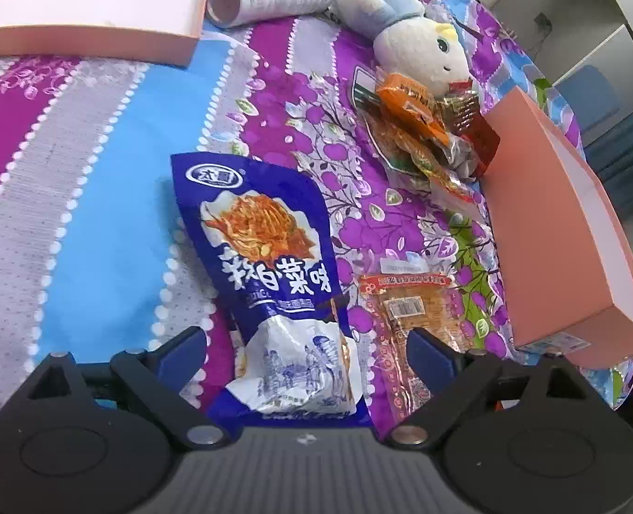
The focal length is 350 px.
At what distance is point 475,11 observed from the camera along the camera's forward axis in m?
0.59

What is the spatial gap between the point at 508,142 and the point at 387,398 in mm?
361

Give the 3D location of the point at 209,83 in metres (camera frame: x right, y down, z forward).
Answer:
(-0.090, -0.147, 0.258)

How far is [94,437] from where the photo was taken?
52 mm

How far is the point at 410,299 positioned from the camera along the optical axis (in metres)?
0.26

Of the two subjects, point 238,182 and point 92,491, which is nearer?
point 92,491

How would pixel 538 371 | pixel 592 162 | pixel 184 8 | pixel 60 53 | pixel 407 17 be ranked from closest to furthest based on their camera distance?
pixel 538 371
pixel 60 53
pixel 184 8
pixel 407 17
pixel 592 162

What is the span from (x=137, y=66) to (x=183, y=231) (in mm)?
164

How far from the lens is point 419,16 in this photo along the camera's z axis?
1.206 ft

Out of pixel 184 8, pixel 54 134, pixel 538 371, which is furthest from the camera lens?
pixel 184 8

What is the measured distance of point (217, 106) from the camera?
250 mm

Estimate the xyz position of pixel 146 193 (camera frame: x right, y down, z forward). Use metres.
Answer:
(-0.100, -0.037, 0.186)

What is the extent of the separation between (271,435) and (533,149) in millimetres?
421

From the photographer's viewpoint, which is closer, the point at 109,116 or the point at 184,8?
the point at 109,116

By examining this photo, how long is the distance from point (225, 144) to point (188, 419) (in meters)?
0.21

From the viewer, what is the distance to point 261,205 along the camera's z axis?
183 millimetres

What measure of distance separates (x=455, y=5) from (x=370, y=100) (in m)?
0.52

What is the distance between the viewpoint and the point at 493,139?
0.34m

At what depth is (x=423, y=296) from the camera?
0.872ft

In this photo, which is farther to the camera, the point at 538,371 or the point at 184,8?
the point at 184,8

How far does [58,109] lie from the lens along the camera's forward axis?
0.576 feet

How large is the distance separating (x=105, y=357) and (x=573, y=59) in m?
2.37

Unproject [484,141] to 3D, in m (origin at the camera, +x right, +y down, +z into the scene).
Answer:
(0.199, -0.136, 0.361)
